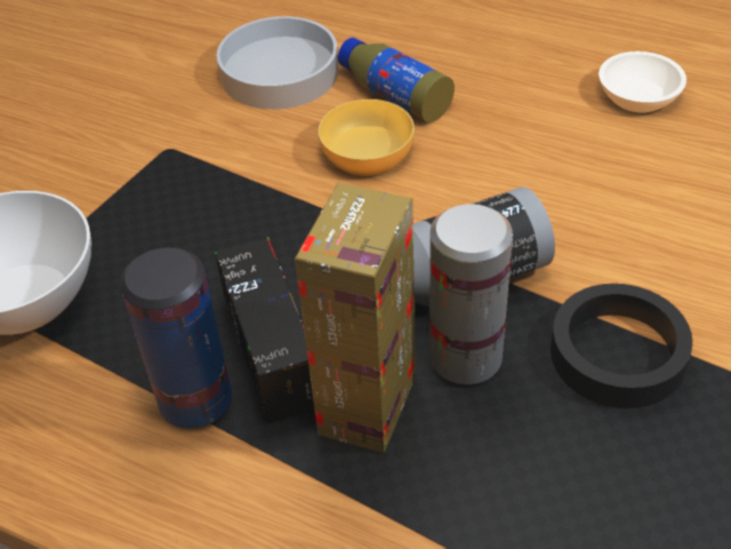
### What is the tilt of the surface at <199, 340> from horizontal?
Roughly 90 degrees

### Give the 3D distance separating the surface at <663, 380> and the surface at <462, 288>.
Roughly 16.1 cm

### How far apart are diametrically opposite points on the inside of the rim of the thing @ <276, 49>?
Roughly 11.1 cm

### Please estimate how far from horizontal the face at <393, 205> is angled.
Roughly 0 degrees

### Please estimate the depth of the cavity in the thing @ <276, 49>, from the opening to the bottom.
Roughly 2.2 cm

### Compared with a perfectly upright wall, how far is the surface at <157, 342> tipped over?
Roughly 0 degrees

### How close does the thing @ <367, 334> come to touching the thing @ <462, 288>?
Roughly 1.4 cm

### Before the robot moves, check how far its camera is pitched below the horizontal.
Roughly 46 degrees

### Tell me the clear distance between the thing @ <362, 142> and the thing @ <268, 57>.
Roughly 5.5 cm

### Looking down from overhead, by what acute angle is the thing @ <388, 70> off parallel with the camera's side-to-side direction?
Roughly 44 degrees

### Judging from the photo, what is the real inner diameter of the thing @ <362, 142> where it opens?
Roughly 8.2 cm

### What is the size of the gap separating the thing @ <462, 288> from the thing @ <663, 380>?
Roughly 3.6 cm

